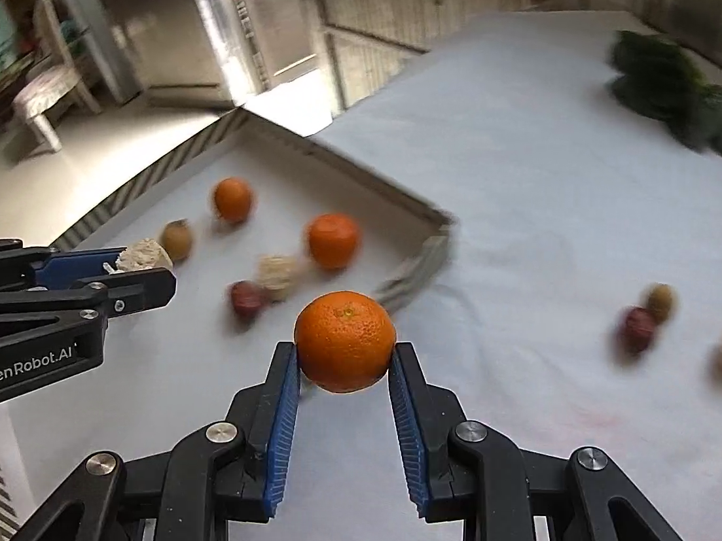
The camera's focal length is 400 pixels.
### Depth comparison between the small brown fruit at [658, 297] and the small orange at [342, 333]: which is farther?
Looks like the small brown fruit.

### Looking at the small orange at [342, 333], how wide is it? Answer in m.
0.029m wide.

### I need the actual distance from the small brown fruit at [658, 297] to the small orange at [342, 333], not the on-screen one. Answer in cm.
Roughly 18.7cm.

